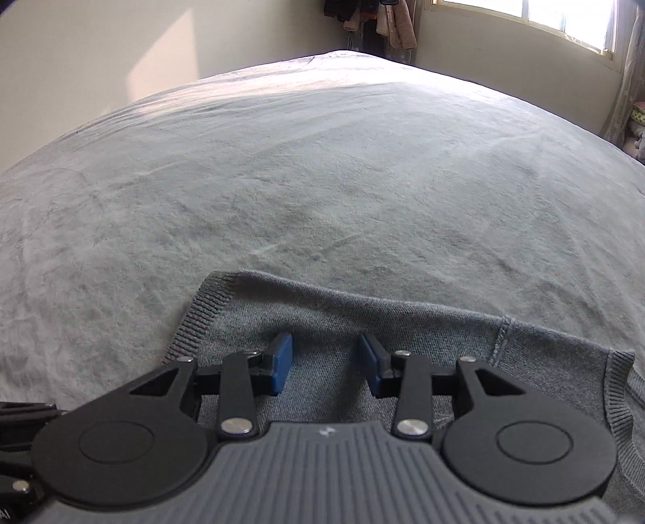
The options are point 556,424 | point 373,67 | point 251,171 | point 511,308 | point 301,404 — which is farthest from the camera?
point 373,67

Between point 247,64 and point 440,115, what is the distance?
5.010 feet

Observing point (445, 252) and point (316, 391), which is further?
point (445, 252)

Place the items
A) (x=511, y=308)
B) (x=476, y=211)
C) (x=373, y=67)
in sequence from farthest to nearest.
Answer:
(x=373, y=67) → (x=476, y=211) → (x=511, y=308)

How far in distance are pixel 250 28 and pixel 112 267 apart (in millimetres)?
1830

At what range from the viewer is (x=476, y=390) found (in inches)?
2.72

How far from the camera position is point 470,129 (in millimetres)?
438

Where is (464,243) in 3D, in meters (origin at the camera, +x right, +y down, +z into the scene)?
(0.111, -0.019, 0.220)

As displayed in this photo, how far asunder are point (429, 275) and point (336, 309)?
7.2 centimetres

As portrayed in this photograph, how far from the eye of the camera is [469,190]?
10.96 inches

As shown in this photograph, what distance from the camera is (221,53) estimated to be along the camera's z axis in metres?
1.302

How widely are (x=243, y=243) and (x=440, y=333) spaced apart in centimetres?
14.9

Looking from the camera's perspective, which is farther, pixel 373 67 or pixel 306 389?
pixel 373 67

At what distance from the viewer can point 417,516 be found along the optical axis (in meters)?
0.033

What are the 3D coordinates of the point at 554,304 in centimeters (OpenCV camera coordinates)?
(17.1, 2.8, 17.3)

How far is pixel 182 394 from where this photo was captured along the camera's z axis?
0.067 metres

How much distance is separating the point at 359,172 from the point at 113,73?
1441 mm

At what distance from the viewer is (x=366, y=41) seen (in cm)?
174.4

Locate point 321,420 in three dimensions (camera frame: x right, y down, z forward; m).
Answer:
(-0.001, 0.066, 0.117)

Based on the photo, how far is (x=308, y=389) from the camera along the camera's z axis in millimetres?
128

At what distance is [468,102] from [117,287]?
779 mm

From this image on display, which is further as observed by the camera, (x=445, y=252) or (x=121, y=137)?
(x=121, y=137)

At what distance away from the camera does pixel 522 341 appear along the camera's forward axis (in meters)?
0.145
